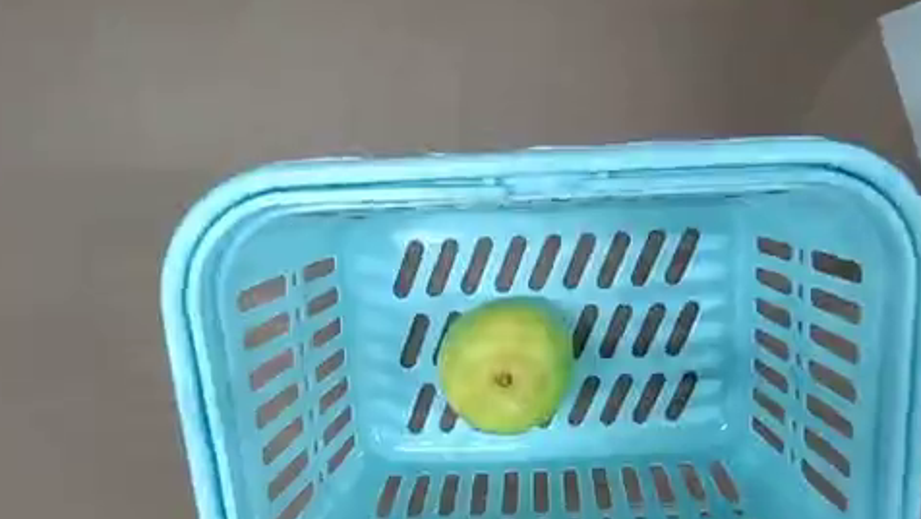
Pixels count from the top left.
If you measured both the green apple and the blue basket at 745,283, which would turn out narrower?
The green apple
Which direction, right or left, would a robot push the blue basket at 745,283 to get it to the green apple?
Left
